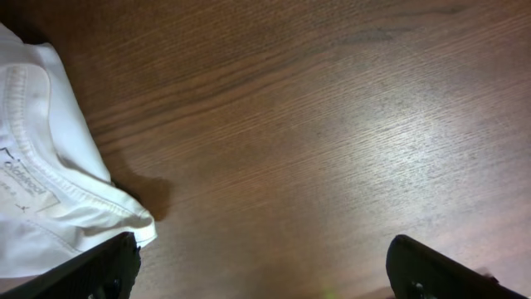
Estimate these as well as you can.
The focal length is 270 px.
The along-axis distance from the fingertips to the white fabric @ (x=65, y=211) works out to 12 cm.
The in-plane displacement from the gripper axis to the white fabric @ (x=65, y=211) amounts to 17 cm left and 8 cm down.
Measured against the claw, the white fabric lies left.
